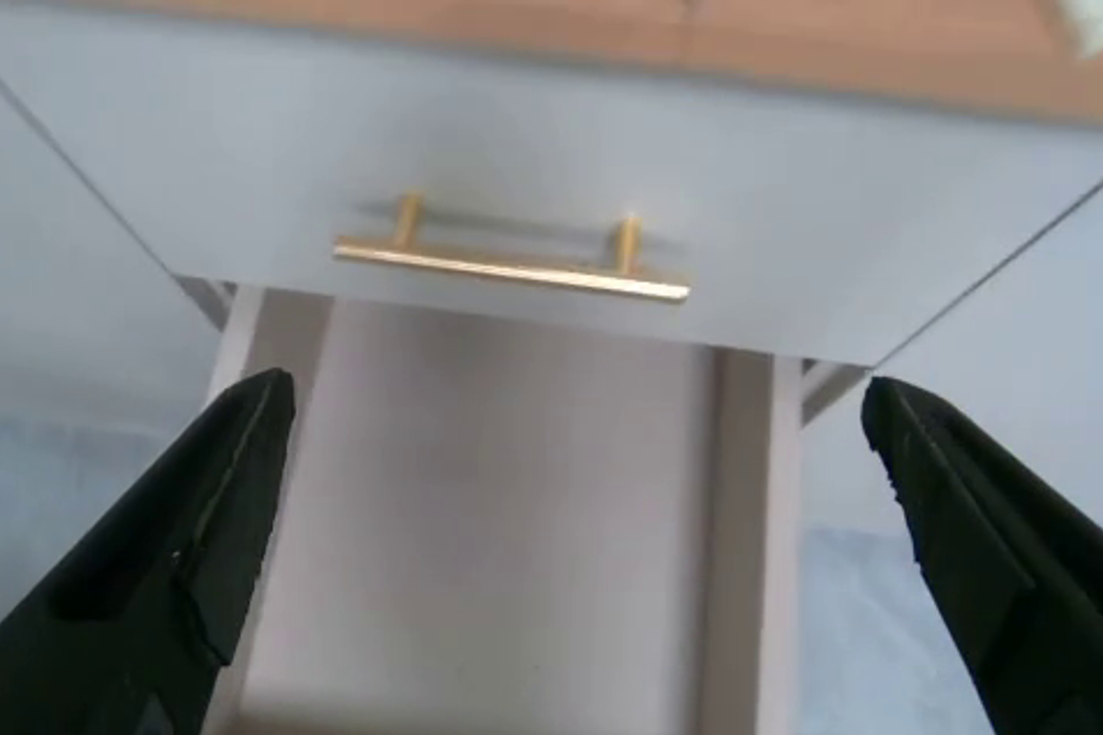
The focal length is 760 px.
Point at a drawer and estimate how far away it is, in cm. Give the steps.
Position in the image: (833, 206)
Opposite edges: (46, 131), (1012, 250)
Size in the image = √((1012 − 46)² + (250 − 131)²) = 973 px
Actual size ≈ 36.7 cm
Distance from the camera = focal length × actual size / size in the image = 760 × 36.7 / 973 = 28.7 cm
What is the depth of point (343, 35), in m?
0.212
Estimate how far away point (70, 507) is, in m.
0.921
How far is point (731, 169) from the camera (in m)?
0.260
